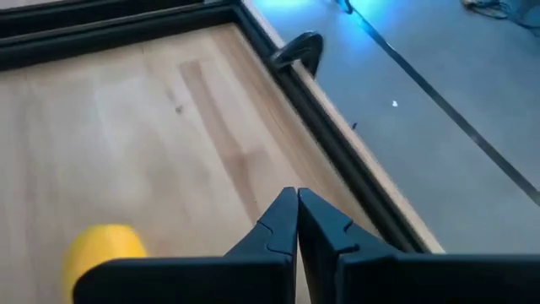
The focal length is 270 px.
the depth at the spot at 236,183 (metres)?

0.250 m.

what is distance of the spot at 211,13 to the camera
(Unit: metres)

0.348 m.

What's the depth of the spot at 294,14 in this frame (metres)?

1.946 m.

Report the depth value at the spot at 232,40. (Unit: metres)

0.349 m.

